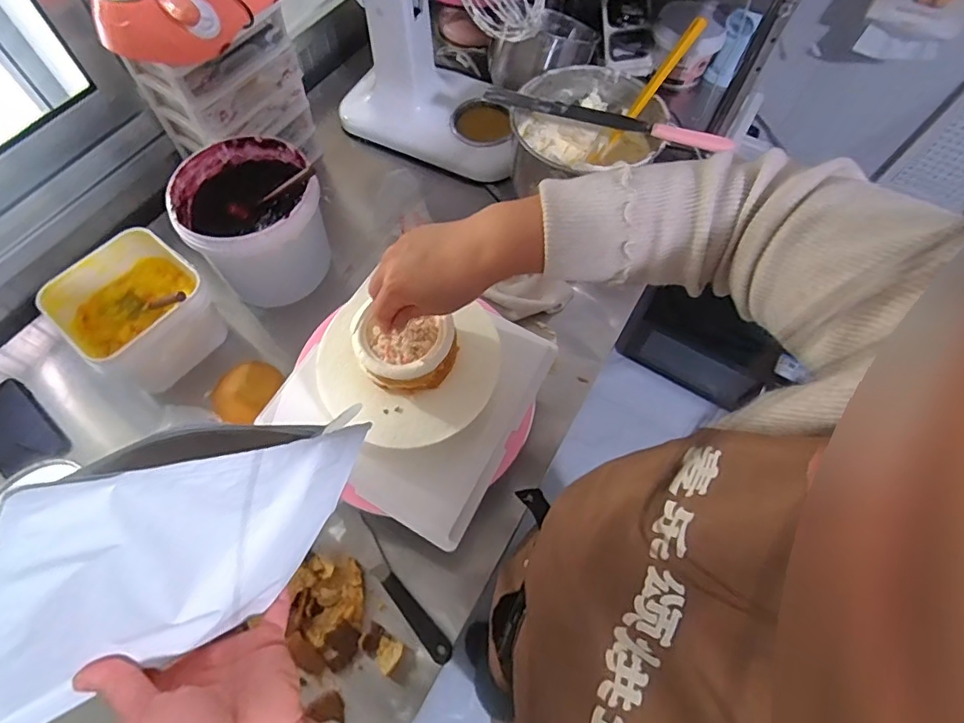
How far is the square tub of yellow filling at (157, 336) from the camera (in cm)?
75.5
